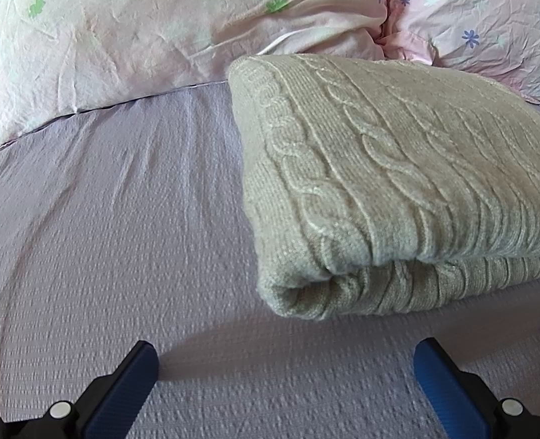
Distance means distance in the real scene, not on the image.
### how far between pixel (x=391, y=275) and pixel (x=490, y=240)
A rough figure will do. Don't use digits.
Four centimetres

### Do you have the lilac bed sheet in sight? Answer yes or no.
Yes

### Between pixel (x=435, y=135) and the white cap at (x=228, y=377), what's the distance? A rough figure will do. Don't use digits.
No white cap in this image

